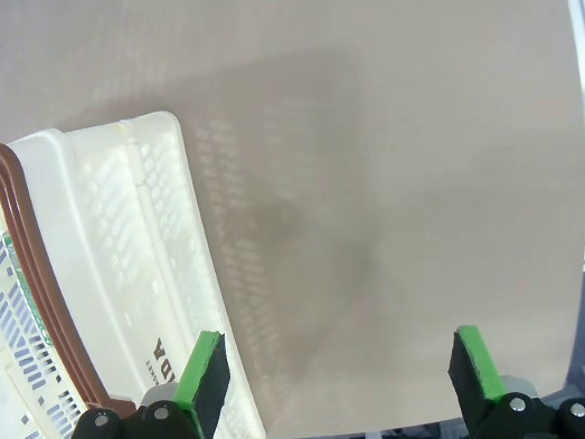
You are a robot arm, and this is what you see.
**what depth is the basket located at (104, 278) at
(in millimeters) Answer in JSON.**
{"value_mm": 200}

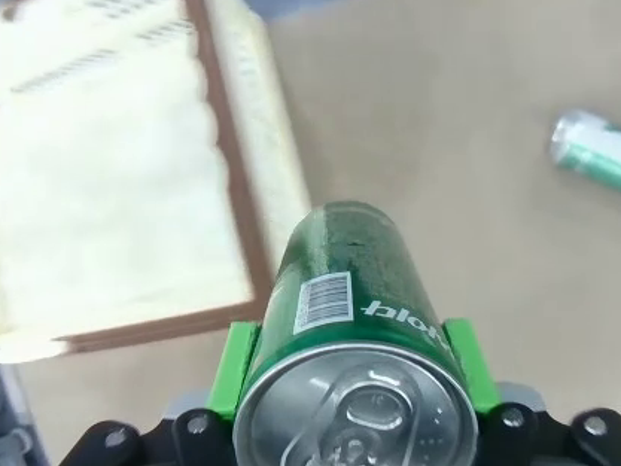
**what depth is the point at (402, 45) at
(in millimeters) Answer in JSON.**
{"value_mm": 466}

